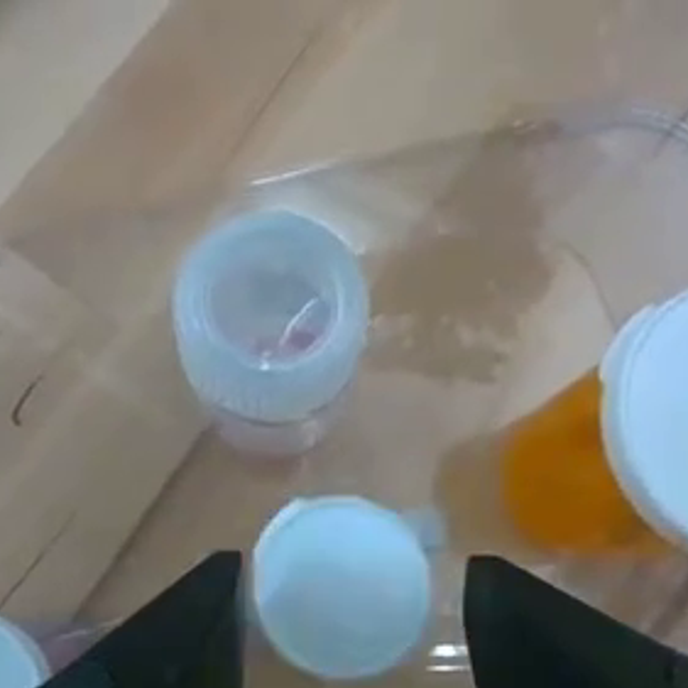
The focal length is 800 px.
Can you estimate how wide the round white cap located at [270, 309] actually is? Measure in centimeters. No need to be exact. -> 3 centimeters
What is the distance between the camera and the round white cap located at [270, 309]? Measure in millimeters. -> 129 millimeters
